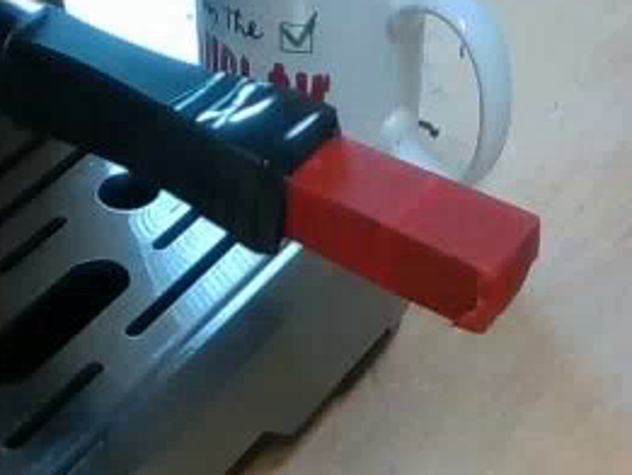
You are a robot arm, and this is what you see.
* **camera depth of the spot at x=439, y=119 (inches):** 22.7
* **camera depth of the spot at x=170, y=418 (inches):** 14.9
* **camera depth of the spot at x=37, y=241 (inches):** 16.8
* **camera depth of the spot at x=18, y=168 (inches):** 17.8
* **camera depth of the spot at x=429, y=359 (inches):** 18.6
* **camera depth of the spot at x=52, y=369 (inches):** 15.2
